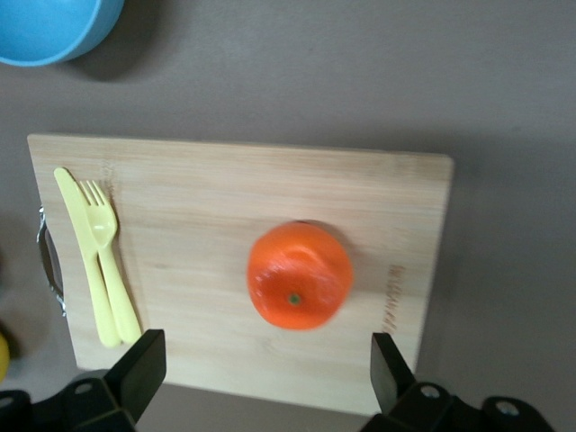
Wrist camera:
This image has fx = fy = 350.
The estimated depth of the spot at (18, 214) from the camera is 12.6 in.
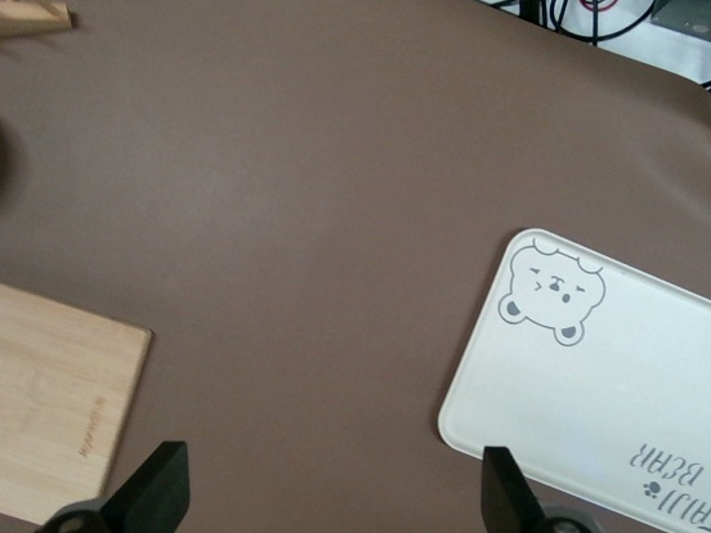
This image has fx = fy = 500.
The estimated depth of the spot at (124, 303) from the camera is 22.1 in.
